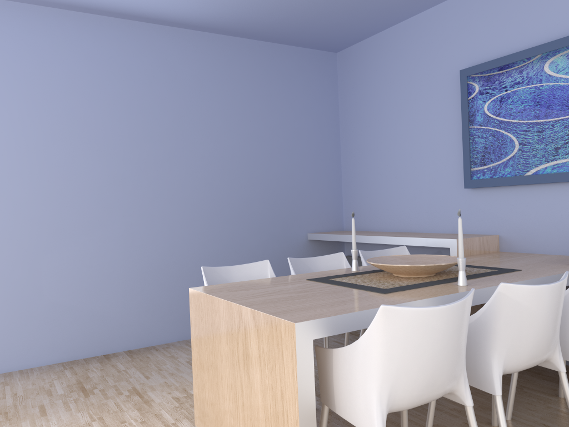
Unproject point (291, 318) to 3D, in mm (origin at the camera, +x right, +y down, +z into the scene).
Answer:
(24, 365, 1706)

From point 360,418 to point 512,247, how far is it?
2393mm

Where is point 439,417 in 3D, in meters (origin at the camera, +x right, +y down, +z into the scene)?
(0.79, 1.04, 2.52)

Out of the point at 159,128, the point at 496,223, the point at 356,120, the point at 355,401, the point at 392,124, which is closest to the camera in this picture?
the point at 355,401

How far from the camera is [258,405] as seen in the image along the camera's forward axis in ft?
6.20

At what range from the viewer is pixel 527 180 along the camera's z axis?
332cm

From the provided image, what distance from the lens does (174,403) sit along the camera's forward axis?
2.85 metres

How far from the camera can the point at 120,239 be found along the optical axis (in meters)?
3.98

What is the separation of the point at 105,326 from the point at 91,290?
1.01ft

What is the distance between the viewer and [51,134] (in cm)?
373

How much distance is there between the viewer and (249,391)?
195cm

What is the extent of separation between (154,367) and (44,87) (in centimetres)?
224

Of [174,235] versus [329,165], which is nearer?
[174,235]

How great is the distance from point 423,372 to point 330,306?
1.44 ft

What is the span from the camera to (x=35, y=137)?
3.67 meters

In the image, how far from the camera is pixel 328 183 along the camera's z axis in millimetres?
5069

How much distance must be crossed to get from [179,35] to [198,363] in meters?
2.96

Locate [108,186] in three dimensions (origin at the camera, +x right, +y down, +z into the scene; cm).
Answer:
(-141, -22, 394)

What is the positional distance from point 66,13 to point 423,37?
286 centimetres

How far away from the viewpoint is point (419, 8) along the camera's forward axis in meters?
4.06

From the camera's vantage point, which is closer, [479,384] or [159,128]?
[479,384]

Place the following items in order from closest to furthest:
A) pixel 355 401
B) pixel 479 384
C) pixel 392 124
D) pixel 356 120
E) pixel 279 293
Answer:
pixel 355 401 < pixel 479 384 < pixel 279 293 < pixel 392 124 < pixel 356 120

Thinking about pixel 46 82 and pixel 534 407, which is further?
pixel 46 82
